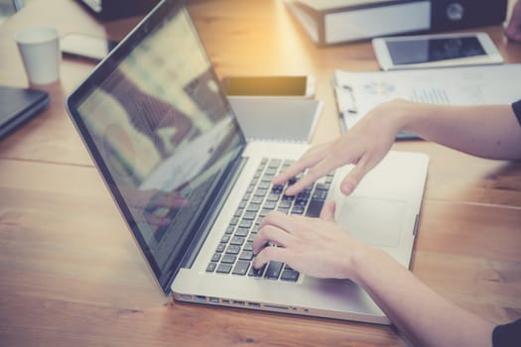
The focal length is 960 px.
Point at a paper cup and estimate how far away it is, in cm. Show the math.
Pixel: (40, 54)
Endpoints: (34, 28), (46, 83)
Apparent size = sqrt((46 - 34)^2 + (83 - 28)^2) = 56 px
Actual size ≈ 9.3 cm
Depth = focal length * actual size / apparent size = 960 * 9.3 / 56 = 159.4 cm
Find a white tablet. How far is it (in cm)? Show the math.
Pixel: (436, 51)
Endpoints: (374, 52), (496, 50)
Apparent size = sqrt((496 - 374)^2 + (52 - 50)^2) = 122 px
Actual size ≈ 19.6 cm
Depth = focal length * actual size / apparent size = 960 * 19.6 / 122 = 154.2 cm
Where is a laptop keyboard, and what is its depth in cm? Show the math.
Pixel: (254, 214)
Endpoints: (226, 274), (301, 173)
Apparent size = sqrt((301 - 226)^2 + (274 - 173)^2) = 126 px
Actual size ≈ 16.0 cm
Depth = focal length * actual size / apparent size = 960 * 16.0 / 126 = 121.9 cm
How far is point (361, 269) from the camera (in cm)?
110.0
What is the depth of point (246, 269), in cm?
114.8
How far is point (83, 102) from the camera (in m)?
1.070
